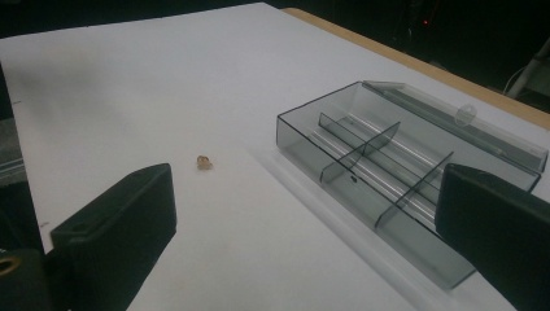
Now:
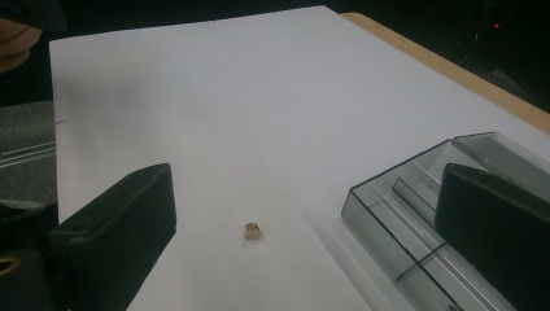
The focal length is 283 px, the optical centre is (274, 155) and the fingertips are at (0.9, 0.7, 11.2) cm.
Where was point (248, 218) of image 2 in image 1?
[199, 155]
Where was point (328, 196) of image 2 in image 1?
[267, 136]
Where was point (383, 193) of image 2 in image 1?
[312, 128]
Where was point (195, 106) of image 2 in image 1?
[147, 83]
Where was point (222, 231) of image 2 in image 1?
[177, 166]
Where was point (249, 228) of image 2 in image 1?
[200, 160]
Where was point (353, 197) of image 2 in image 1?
[282, 122]
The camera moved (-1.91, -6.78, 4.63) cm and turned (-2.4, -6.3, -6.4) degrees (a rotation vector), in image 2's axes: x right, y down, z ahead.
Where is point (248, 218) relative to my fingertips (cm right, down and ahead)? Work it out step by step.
In image 1: (199, 155)
Lens distortion: small
With the camera's turn undone = (199, 155) rotated by (2.4, 6.3, 6.4) degrees = (232, 137)
Disparity in y = 137 − 218 = -81 px
Pixels from centre = 137 − 155 = -18 px
Depth = (focal length × move down − pixels from centre × move ahead) ÷ disparity = (283 × (-6.78) − (-18) × 4.63) ÷ (-81) = (-1918.74 − (-83.34)) ÷ (-81) = -1835.4 ÷ (-81) = 22.7 cm
Right of the camera = (x − centre x) × depth ÷ focal length = (248 − 274) × 22.7 ÷ 283 = -2.1 cm
Down from the camera = (y − centre y) × depth ÷ focal length = (218 − 155) × 22.7 ÷ 283 = 5.1 cm
Offset = (right, down, depth) − fingertips = (-2.1, 5.1, 22.7) − (0.9, 0.7, 11.2) = (-3.0, 4.4, 11.5) cm
Would the fingertips close on that exact spot? no
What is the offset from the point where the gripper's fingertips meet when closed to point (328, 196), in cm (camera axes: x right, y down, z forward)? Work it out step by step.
In image 1: (267, 136)
Lens distortion: small
With the camera's turn undone = (267, 136) rotated by (2.4, 6.3, 6.4) degrees = (301, 125)
Disparity in y = 125 − 196 = -71 px
Pixels from centre = 125 − 155 = -30 px
Depth = (focal length × move down − pixels from centre × move ahead) ÷ disparity = (283 × (-6.78) − (-30) × 4.63) ÷ (-71) = (-1918.74 − (-138.9)) ÷ (-71) = -1779.84 ÷ (-71) = 25.1 cm
Right of the camera = (x − centre x) × depth ÷ focal length = (328 − 274) × 25.1 ÷ 283 = 4.8 cm
Down from the camera = (y − centre y) × depth ÷ focal length = (196 − 155) × 25.1 ÷ 283 = 3.6 cm
Offset = (right, down, depth) − fingertips = (4.8, 3.6, 25.1) − (0.9, 0.7, 11.2) = (3.9, 2.9, 13.9) cm
Would the fingertips close on that exact spot? no
